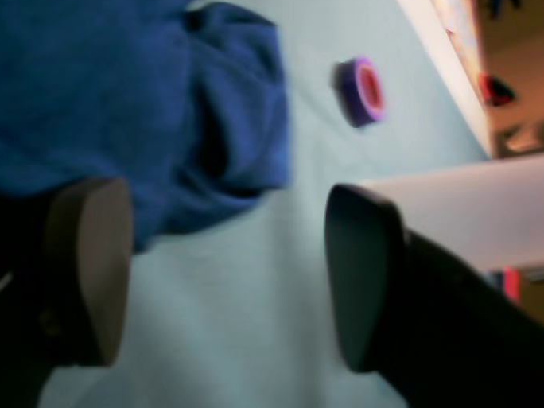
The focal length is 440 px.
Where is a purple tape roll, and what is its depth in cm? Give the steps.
Position in the image: (360, 87)
Opposite edges: (350, 60), (371, 122)
Apparent size = sqrt((371 - 350)^2 + (122 - 60)^2) = 65 px
True size: about 4.9 cm
Depth = focal length * true size / apparent size = 440 * 4.9 / 65 = 33.2 cm
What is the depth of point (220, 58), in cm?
17.9
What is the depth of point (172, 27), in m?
0.17
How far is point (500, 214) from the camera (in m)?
0.26
